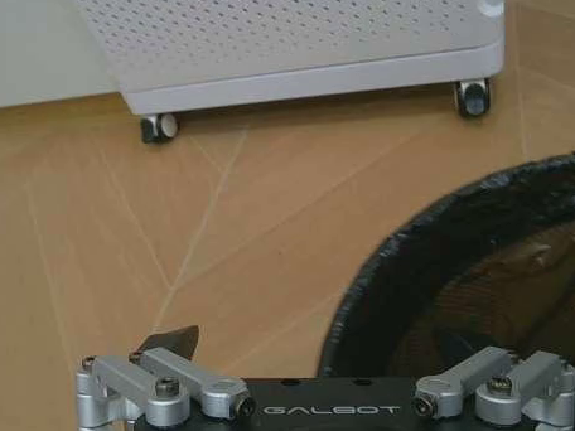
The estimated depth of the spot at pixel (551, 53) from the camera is 72.0 centimeters.
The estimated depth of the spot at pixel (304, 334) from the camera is 52.4 centimeters.
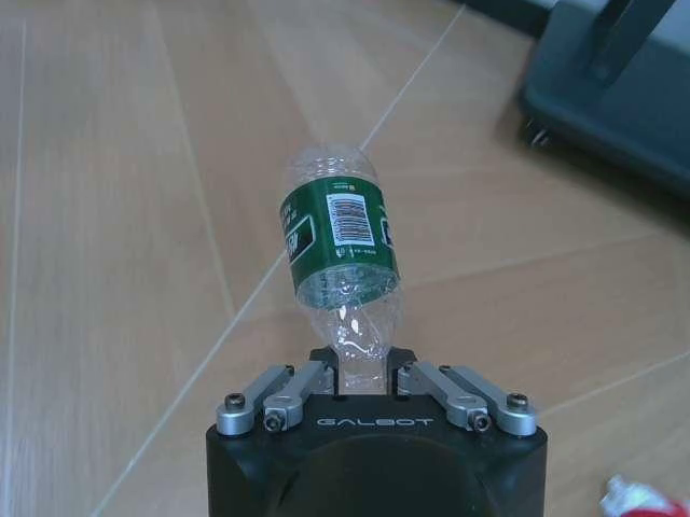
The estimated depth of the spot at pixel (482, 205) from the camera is 48.4 centimeters.
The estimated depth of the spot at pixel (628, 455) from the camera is 33.8 centimeters.
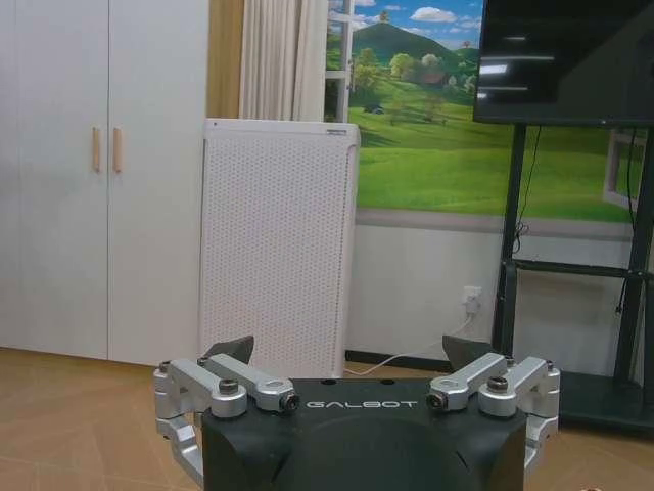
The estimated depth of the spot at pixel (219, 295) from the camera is 151.1 centimeters.
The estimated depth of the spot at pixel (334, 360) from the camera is 148.5 centimeters.
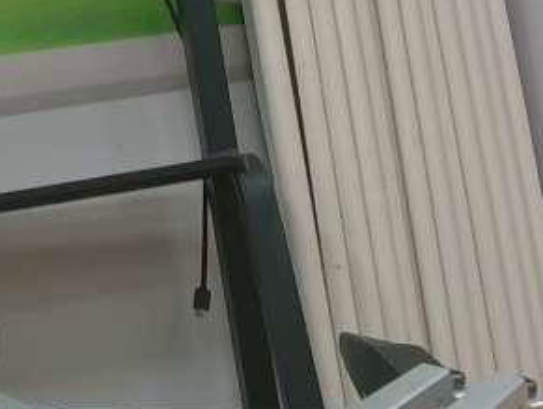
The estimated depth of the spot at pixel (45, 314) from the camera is 99.8 centimeters.
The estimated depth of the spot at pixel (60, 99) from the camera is 99.9 centimeters.
